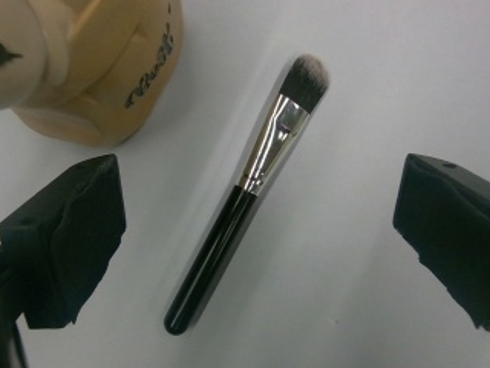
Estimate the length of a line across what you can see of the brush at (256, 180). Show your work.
True span ≈ 14.1 cm
Opposite edges: (180, 333), (318, 59)
Span in pixels = √((318 − 180)² + (333 − 59)²) = 307 px
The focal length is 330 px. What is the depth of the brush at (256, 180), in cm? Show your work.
Distance from the camera = focal length × true span ÷ span in pixels = 330 × 14.1 ÷ 307 = 15.2 cm
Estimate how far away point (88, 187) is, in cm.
7.9
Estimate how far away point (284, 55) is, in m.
0.157
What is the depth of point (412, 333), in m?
0.159
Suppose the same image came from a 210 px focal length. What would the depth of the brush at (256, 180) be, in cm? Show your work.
Distance from the camera = focal length × true span ÷ span in pixels = 210 × 14.1 ÷ 307 = 9.6 cm
